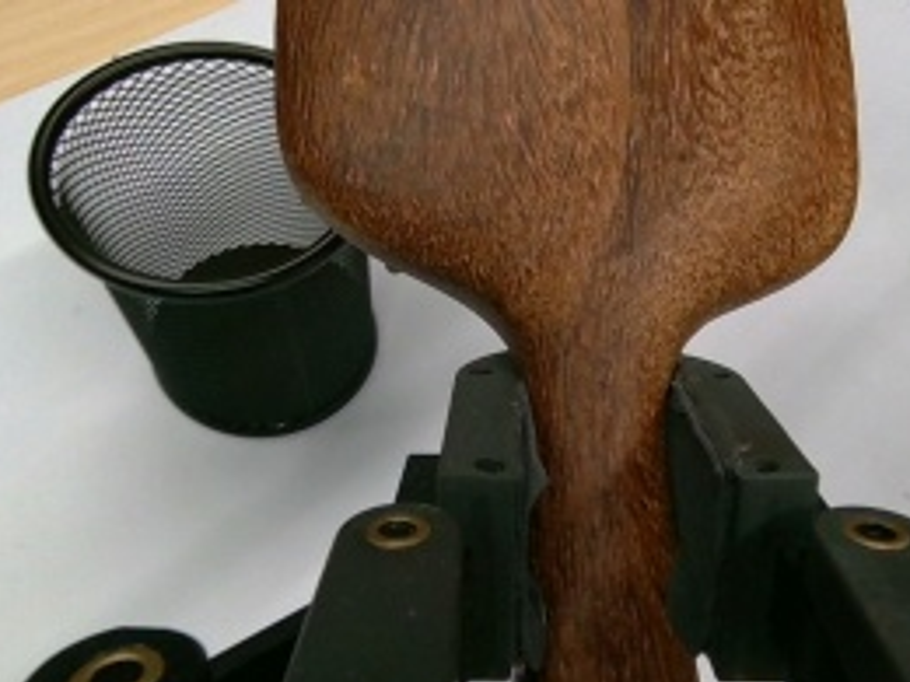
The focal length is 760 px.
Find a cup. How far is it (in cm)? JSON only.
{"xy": [173, 211], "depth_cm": 25.8}
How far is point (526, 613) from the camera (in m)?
0.09
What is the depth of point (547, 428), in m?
0.10
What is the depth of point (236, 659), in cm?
6.9
